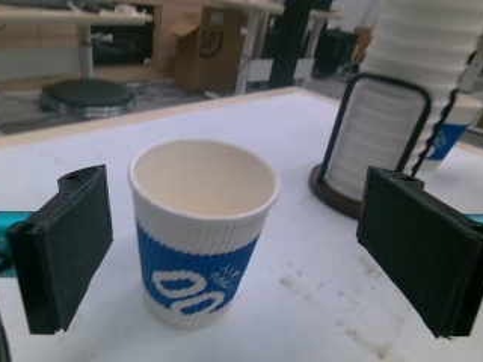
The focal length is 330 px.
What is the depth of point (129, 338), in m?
0.18
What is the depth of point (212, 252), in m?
0.15
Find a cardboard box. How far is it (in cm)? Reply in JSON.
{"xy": [210, 39], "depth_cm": 253.1}
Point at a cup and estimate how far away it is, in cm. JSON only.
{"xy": [204, 184], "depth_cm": 19.9}
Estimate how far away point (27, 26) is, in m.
1.86
